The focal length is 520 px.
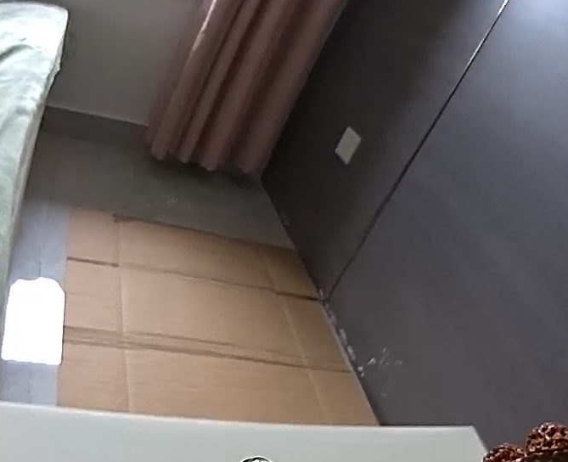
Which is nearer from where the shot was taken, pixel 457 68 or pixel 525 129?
pixel 525 129

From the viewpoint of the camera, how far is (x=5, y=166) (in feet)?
1.83

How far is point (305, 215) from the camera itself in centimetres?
164.8

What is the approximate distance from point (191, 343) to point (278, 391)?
214 millimetres

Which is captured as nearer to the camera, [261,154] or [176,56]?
[176,56]

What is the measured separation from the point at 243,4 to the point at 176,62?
0.29m

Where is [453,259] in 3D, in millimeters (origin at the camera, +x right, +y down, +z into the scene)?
(354, 48, 1057)

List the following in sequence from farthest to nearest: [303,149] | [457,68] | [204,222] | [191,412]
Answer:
[303,149] > [204,222] > [457,68] > [191,412]

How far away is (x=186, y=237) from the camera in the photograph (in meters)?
1.45

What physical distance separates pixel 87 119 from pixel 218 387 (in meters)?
1.11

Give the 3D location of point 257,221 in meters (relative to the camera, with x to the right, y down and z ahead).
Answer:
(-0.085, -0.032, 1.707)

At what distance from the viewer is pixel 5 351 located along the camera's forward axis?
854 millimetres

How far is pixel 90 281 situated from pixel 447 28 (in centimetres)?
106.4

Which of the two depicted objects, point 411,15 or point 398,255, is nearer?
point 398,255

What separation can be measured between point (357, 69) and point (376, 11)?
0.680ft

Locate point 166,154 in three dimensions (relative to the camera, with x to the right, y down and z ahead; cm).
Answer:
(-38.1, -26.2, 170.4)

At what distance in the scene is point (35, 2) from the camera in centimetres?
132.4

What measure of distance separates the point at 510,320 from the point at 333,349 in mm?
516

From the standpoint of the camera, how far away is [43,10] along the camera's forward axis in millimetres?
1249

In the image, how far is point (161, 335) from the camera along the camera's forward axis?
42.27 inches

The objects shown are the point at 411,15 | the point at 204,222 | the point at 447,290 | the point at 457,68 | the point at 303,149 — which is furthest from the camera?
the point at 303,149

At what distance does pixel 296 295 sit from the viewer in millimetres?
1435

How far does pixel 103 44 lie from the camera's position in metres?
1.56
